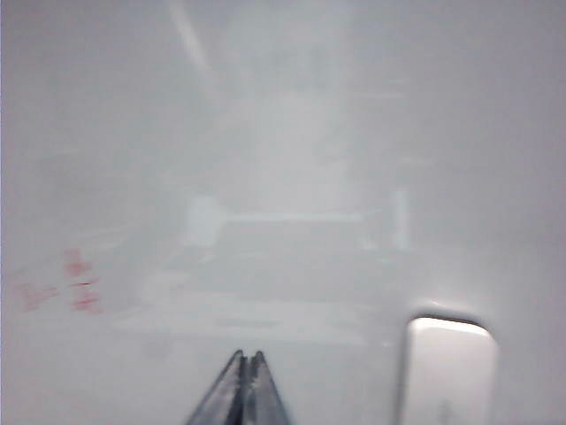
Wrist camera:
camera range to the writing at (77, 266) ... 37.8 cm.
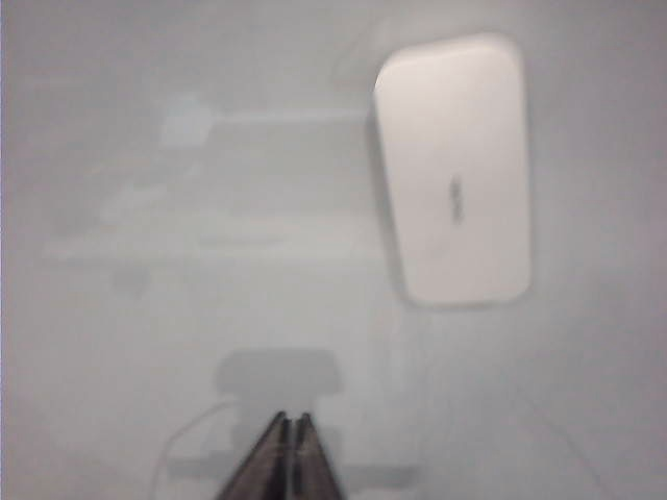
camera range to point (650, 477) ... 31.8 cm.
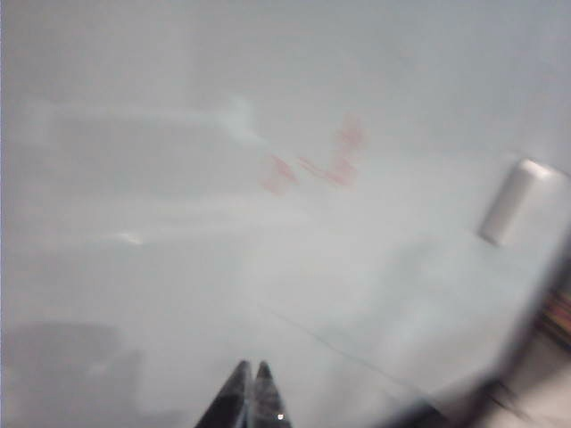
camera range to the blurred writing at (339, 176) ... 39.0 cm.
